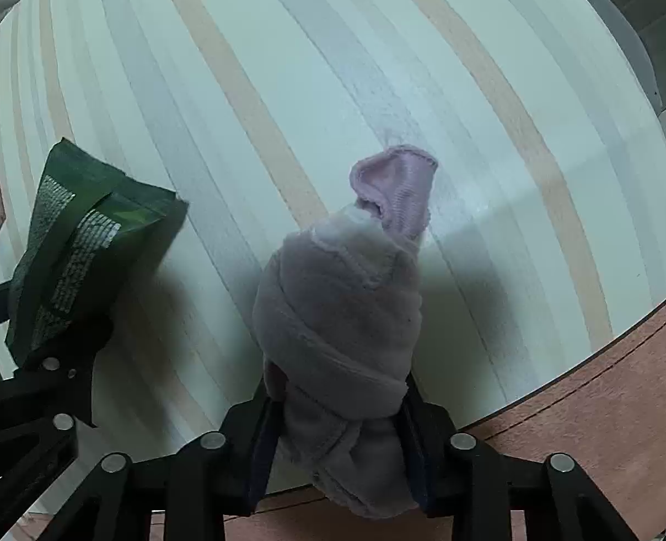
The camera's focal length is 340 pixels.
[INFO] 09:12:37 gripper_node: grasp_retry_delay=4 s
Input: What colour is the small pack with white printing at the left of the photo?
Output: dark green
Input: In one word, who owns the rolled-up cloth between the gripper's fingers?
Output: unknown
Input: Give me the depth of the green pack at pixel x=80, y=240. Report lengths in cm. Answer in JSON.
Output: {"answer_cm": 9.9}
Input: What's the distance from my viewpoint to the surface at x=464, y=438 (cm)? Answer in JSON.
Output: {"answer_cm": 7.2}
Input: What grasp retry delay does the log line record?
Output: 4 s
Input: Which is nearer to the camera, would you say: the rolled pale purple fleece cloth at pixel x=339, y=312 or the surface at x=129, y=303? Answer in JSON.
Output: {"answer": "rolled pale purple fleece cloth at pixel x=339, y=312"}
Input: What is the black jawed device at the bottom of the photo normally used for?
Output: gripping and holding objects
